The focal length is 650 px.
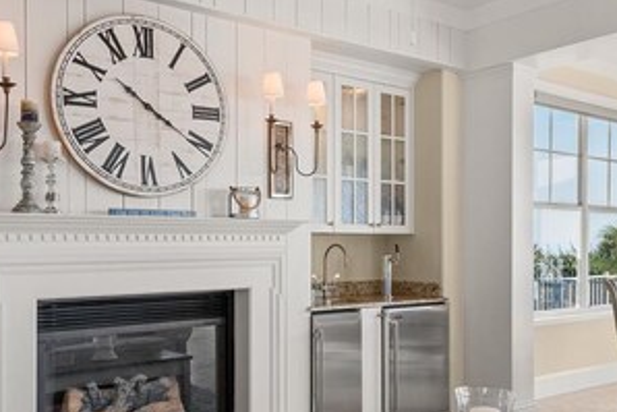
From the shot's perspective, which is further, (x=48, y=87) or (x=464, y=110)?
(x=464, y=110)

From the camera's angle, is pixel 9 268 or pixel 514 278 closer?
pixel 9 268

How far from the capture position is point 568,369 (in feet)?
17.9

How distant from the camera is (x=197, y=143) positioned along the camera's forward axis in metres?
3.61

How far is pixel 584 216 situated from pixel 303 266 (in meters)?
3.02

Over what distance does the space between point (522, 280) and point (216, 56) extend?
2556 millimetres

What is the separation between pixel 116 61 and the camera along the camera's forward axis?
3386mm

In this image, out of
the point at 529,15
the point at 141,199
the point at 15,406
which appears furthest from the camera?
the point at 529,15

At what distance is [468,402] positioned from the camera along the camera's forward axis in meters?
2.00

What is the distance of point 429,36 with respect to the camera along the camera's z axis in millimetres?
4561

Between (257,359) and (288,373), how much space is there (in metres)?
0.33

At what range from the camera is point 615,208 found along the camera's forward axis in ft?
19.5

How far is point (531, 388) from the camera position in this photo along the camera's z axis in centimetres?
447

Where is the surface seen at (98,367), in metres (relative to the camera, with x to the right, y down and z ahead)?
(-1.08, 0.84, 3.36)

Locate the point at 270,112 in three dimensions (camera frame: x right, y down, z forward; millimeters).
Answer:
(-221, -552, 3935)

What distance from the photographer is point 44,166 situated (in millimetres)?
3169

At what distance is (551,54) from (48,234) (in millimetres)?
3293

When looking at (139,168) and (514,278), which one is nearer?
(139,168)

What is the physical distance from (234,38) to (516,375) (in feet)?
9.49

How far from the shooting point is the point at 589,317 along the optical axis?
5.61 metres

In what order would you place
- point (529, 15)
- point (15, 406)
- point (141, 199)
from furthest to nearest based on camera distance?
1. point (529, 15)
2. point (141, 199)
3. point (15, 406)

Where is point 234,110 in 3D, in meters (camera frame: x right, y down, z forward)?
(-0.42, -0.54, 3.80)

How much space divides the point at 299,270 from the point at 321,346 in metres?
0.49
